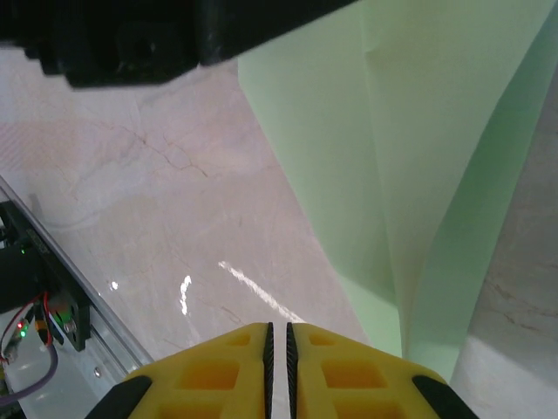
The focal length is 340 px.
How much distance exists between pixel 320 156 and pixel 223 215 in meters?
0.058

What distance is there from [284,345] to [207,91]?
11.3 centimetres

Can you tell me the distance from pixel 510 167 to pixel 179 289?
0.551 ft

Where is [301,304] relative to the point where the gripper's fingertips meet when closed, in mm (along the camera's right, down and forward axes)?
(9, 2, 43)

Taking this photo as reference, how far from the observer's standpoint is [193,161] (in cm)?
15.9

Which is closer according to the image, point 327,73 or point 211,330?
point 327,73

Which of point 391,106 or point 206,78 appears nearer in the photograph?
point 391,106

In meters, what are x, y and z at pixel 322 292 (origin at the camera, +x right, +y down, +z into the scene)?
(0.018, 0.031, 0.128)

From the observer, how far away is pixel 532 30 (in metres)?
0.073

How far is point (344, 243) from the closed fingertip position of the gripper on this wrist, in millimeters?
40

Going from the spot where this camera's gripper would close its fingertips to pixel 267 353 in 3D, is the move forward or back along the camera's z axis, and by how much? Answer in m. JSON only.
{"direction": "back", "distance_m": 0.017}

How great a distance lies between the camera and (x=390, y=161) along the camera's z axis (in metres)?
0.100

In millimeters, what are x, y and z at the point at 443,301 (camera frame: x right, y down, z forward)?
(49, 26, 99)

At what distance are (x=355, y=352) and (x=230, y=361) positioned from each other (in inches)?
1.03

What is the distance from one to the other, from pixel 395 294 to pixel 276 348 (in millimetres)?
67

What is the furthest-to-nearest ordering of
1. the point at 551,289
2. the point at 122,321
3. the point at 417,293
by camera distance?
the point at 122,321 → the point at 417,293 → the point at 551,289

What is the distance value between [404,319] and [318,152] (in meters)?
0.061

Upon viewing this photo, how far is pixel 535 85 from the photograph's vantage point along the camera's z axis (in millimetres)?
75

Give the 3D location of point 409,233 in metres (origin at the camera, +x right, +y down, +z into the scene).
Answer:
(0.040, 0.007, 0.101)

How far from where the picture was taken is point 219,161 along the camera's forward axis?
0.148m

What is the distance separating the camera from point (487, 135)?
3.26 inches

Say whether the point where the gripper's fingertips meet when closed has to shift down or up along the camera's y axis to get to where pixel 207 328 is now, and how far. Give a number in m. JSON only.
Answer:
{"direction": "down", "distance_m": 0.029}

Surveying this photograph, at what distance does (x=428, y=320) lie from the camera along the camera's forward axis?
10.3 centimetres

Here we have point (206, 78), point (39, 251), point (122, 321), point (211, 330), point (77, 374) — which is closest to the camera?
point (206, 78)

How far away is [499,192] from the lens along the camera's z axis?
0.084 meters

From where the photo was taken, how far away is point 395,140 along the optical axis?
97 millimetres

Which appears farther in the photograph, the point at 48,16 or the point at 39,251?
the point at 39,251
